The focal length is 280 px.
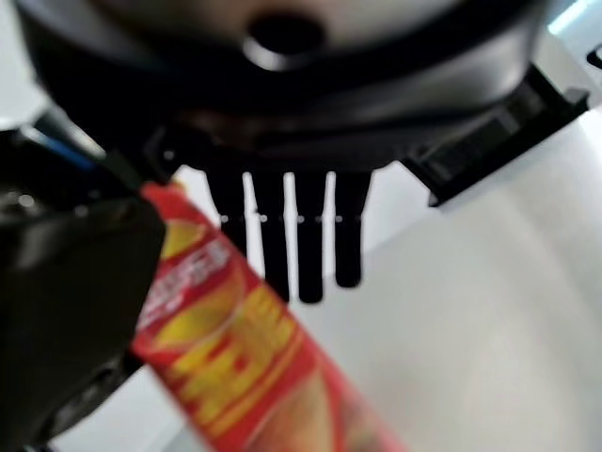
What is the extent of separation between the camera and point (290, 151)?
0.222 feet

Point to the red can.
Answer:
[227,349]

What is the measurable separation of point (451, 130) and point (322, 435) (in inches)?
4.40

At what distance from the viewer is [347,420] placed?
11.0 cm

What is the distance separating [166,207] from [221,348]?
0.212 feet

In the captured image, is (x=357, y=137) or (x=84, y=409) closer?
(x=357, y=137)

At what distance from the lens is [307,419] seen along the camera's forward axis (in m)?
0.107

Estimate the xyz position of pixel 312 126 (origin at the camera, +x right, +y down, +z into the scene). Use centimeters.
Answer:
(0.2, -2.3, 5.8)

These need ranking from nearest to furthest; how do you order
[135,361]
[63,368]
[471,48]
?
[471,48], [63,368], [135,361]

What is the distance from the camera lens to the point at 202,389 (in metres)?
0.101

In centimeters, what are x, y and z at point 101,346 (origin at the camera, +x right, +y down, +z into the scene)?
(-5.0, 2.8, 7.2)

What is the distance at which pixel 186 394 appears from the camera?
100mm

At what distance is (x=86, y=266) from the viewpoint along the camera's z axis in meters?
0.060

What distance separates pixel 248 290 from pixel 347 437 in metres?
0.070

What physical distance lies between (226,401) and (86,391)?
43mm

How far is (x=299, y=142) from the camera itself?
64 millimetres

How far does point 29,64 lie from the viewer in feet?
0.169

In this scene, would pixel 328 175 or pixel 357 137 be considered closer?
pixel 357 137
